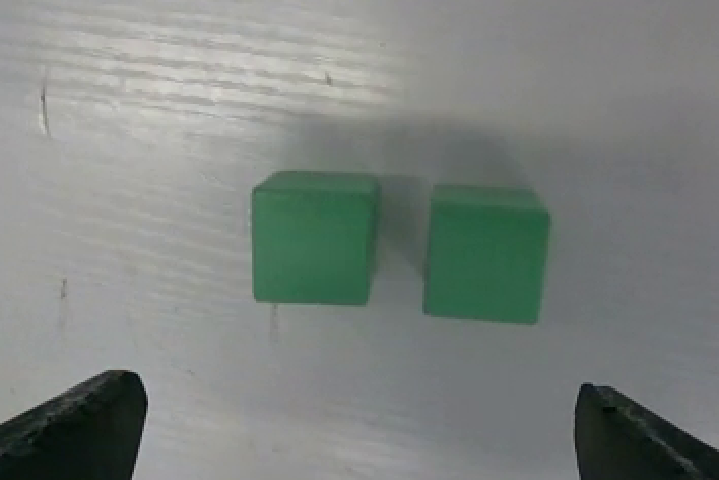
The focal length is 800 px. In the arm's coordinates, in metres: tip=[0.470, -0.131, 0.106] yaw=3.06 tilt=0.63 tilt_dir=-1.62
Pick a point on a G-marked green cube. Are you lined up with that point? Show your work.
G-marked green cube: pixel (311, 218)
Spot straight below the gripper: (374, 290)
Error right in the image ≈ -0.015 m
Error up in the image ≈ 0.025 m
Image right, in the arm's axes = (cos(yaw), sin(yaw)) = (cos(3.06), sin(3.06)) = (-0.997, 0.082)
Image up, in the arm's axes = (-sin(yaw), cos(yaw)) = (-0.082, -0.997)
Move = error right · image right + error up · image up = -0.015 · (-0.997, 0.082) + 0.025 · (-0.082, -0.997) = (0.013, -0.026) m
Target = tip + move = (0.470, -0.131) + (0.013, -0.026) = (0.483, -0.157) m
Distance to move = √(0.013² + (-0.026)²) = 0.029 m
Lined up (within 0.02 m)? 0.029 ≥ 0.02, so no
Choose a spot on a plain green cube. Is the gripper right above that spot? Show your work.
Plain green cube: pixel (488, 249)
Spot straight below the gripper: (374, 290)
Error right in the image ≈ 0.029 m
Error up in the image ≈ 0.018 m
Image right, in the arm's axes = (cos(yaw), sin(yaw)) = (cos(3.06), sin(3.06)) = (-0.997, 0.082)
Image up, in the arm's axes = (-sin(yaw), cos(yaw)) = (-0.082, -0.997)
Move = error right · image right + error up · image up = 0.029 · (-0.997, 0.082) + 0.018 · (-0.082, -0.997) = (-0.030, -0.016) m
Target = tip + move = (0.470, -0.131) + (-0.030, -0.016) = (0.440, -0.147) m
Distance to move = √((-0.030)² + (-0.016)²) = 0.034 m
Lined up (within 0.02 m)? 0.034 ≥ 0.02, so no
